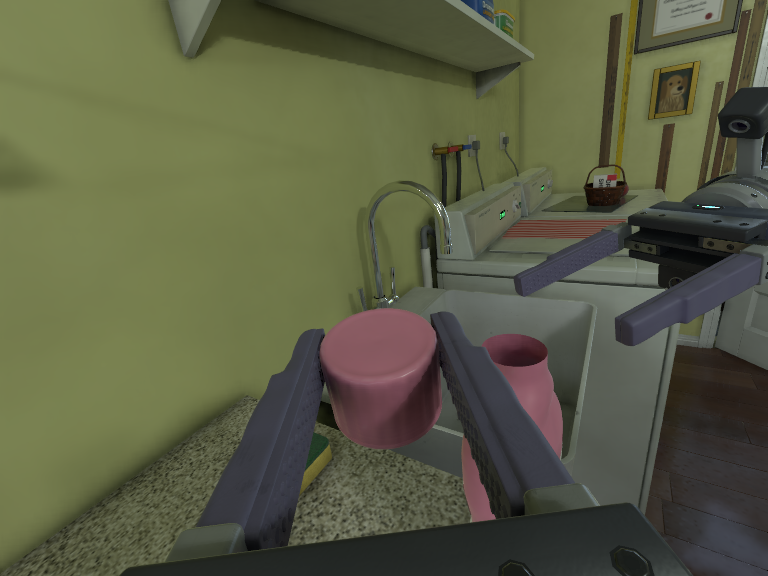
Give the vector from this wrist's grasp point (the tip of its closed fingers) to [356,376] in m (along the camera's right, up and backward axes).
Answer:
(-0.008, -0.009, 0.039)

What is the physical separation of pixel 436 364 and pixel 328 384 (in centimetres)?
4.3

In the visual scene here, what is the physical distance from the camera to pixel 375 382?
125 mm

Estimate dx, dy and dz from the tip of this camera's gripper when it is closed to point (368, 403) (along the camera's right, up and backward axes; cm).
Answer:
(-0.3, -1.9, 3.7)

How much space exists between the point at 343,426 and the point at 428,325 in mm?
55

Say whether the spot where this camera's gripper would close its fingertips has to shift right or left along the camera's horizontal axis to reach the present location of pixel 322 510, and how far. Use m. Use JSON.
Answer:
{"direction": "left", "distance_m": 0.069}

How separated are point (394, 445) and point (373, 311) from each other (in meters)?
0.06

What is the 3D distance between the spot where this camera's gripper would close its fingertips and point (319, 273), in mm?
637

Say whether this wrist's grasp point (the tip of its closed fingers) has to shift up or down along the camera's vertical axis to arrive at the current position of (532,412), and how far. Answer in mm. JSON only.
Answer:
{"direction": "down", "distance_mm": 58}

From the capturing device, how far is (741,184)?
0.26 m

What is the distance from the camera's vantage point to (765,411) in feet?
5.17

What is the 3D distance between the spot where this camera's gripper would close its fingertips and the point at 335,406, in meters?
0.04

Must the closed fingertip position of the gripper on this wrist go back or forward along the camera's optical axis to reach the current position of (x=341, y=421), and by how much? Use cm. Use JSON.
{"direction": "back", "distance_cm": 2.1}

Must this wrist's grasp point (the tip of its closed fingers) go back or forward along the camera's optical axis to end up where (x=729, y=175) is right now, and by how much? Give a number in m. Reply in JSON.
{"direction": "forward", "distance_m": 0.116}

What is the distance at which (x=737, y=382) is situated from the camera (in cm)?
176.4

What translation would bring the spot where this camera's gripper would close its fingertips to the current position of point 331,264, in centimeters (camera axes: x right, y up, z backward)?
(-11.8, 7.7, -65.0)

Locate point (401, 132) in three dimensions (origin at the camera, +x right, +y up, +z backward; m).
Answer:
(0.050, 0.448, -1.023)

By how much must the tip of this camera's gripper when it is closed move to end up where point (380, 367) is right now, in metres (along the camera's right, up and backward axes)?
(0.001, -0.006, 0.036)

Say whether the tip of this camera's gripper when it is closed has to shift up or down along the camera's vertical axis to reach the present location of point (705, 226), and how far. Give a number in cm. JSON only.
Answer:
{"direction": "up", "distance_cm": 6.6}

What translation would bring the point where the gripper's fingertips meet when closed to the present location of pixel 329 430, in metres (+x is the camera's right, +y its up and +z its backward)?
(-0.080, -0.191, -0.367)
